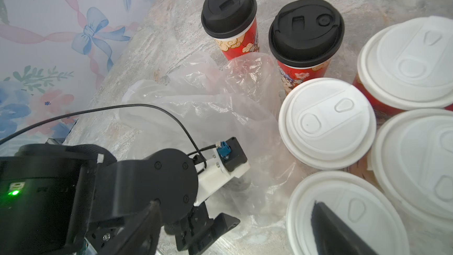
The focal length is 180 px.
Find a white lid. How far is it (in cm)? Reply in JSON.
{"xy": [327, 115], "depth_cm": 17.0}
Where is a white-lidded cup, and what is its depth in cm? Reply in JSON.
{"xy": [436, 153], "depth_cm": 13.7}
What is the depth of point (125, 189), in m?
0.124
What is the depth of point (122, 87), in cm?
53.8
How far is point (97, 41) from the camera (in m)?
0.588
